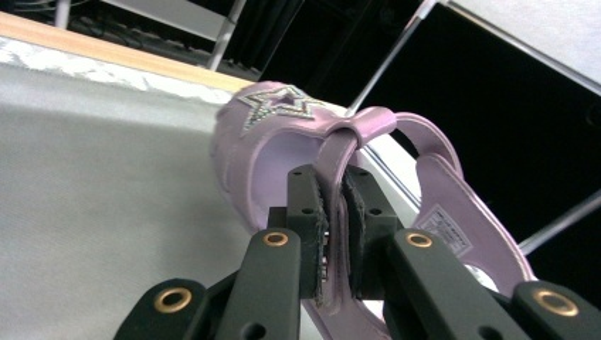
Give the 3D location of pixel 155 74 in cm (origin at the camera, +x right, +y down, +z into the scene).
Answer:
(-12.2, -8.1, 25.8)

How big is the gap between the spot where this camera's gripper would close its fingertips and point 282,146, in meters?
0.061

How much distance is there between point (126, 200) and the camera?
16.2cm

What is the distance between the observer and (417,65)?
1059 mm

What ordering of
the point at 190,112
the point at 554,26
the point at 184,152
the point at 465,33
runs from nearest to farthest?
1. the point at 184,152
2. the point at 190,112
3. the point at 554,26
4. the point at 465,33

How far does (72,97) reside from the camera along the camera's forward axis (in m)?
0.193

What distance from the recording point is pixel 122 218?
0.153m

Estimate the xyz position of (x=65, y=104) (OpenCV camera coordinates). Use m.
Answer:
(-0.143, -0.040, 0.186)

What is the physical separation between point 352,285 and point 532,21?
47.5 cm

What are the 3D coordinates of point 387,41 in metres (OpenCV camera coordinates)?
(0.375, -0.554, 1.321)

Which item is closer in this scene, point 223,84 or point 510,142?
point 223,84

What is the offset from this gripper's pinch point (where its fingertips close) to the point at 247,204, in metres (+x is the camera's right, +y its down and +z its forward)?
(-0.032, 0.007, 0.014)

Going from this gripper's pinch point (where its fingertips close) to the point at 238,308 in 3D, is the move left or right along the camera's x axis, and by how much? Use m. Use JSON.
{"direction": "left", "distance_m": 0.020}

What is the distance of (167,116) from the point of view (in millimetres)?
232

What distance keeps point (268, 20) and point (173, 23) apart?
47.7cm

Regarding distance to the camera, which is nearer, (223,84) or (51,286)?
(51,286)

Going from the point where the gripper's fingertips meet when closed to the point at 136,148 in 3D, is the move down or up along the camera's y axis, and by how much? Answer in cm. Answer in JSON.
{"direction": "up", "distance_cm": 2.1}

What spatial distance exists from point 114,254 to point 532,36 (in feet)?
1.701

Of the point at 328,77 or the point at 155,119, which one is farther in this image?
the point at 328,77

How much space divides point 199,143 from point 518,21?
0.442 metres

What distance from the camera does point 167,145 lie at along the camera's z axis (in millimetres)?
210

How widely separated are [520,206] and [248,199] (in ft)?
3.067

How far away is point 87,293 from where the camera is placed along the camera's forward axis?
122mm

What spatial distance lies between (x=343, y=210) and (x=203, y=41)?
1499 millimetres

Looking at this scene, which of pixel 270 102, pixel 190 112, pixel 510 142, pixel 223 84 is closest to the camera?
pixel 270 102

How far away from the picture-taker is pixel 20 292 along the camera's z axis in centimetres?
11.1

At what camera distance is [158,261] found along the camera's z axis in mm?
147
